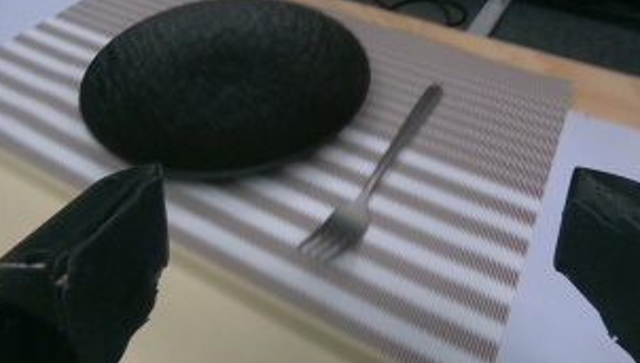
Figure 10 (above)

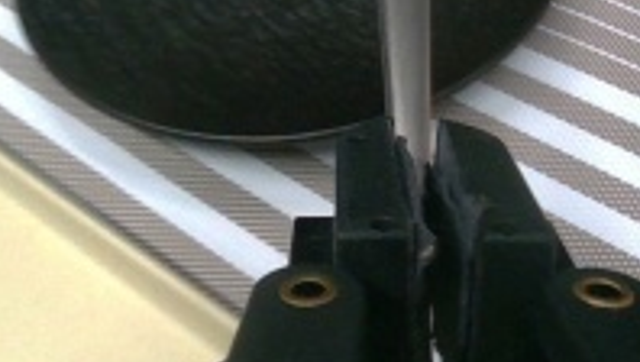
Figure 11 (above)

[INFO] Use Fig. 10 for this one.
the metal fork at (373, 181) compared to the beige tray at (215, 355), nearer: The beige tray.
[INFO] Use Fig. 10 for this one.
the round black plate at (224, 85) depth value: 34 centimetres.
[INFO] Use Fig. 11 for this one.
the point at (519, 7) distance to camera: 23 centimetres.
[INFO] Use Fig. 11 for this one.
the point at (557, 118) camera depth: 23 centimetres.
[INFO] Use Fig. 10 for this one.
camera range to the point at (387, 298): 25 centimetres.
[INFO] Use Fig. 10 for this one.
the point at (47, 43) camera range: 40 centimetres.
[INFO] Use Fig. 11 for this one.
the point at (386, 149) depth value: 9 centimetres.
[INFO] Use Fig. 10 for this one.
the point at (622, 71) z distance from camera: 139 centimetres.
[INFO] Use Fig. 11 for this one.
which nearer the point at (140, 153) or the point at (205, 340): The point at (205, 340).
